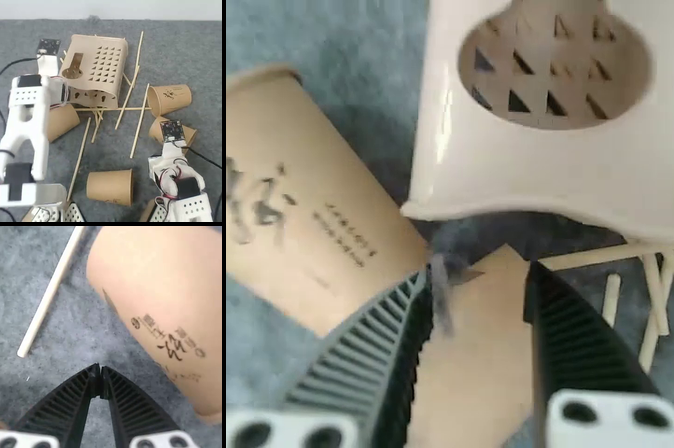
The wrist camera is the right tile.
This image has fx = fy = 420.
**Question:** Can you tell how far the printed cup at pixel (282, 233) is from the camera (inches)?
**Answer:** 5.5

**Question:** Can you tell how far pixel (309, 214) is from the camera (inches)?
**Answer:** 5.5

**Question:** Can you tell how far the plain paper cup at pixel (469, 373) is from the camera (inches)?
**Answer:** 5.9

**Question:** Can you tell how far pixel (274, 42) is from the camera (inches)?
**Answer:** 7.6

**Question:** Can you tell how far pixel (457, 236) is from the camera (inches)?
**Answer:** 7.5

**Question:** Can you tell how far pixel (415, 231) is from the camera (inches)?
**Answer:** 6.6

